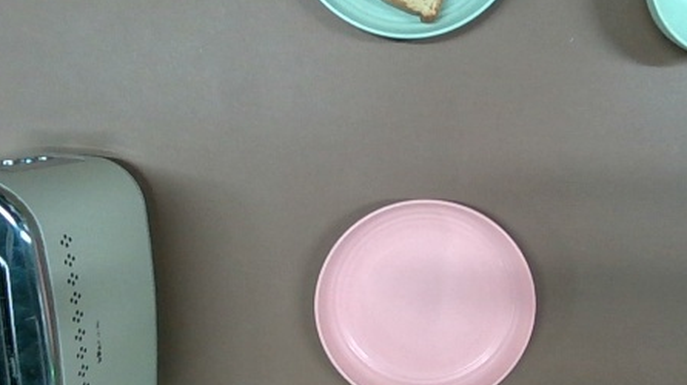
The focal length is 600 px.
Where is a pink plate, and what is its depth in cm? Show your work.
Position in the image: (425, 305)
Edges: (315, 304), (535, 304)
Apparent size = 535 - 315 = 220 px
Actual size ~ 20.0 cm
Distance = focal length * actual size / apparent size = 600 * 20.0 / 220 = 54.5 cm
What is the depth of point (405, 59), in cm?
51.9
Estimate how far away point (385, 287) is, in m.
0.552
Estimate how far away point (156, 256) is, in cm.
54.4
